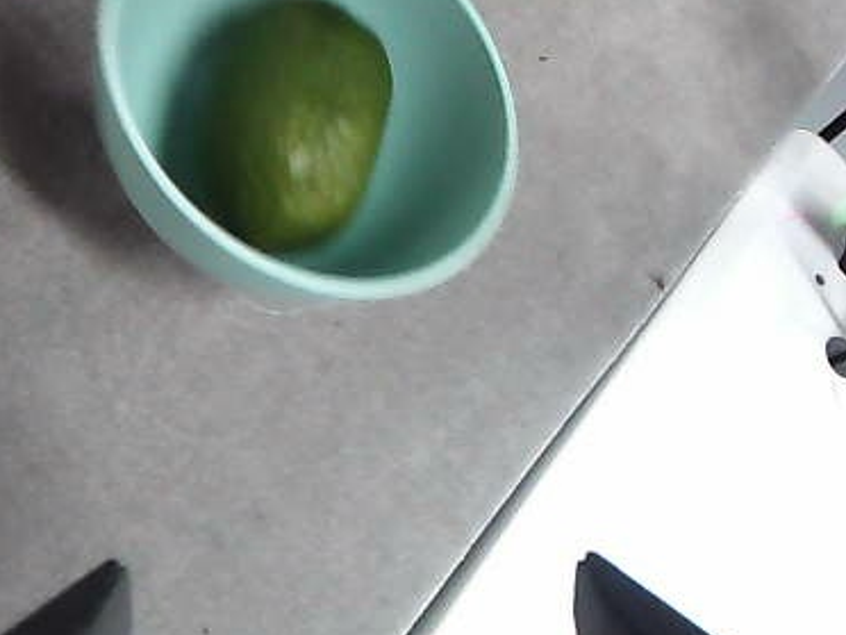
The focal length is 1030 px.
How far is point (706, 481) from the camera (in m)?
0.413
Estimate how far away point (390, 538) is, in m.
0.340
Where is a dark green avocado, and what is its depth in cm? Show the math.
Position in the image: (301, 121)
Opposite edges: (209, 106), (377, 145)
Span in pixels = √((377 − 209)² + (145 − 106)²) = 172 px
Actual span ≈ 5.1 cm
Depth = focal length × actual span / span in pixels = 1030 × 5.1 / 172 = 30.5 cm
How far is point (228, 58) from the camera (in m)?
0.307
